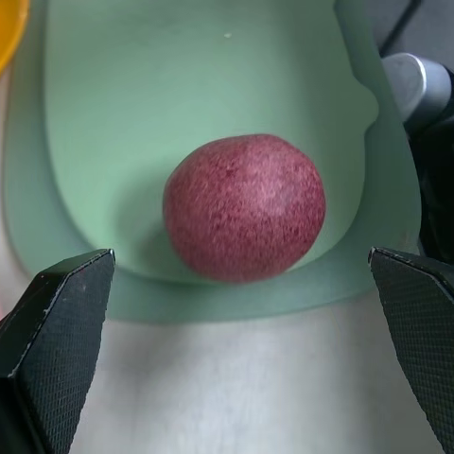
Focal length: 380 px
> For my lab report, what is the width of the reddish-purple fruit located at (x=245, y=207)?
approx. 6.0 centimeters
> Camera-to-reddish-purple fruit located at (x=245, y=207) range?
approx. 12.2 centimeters
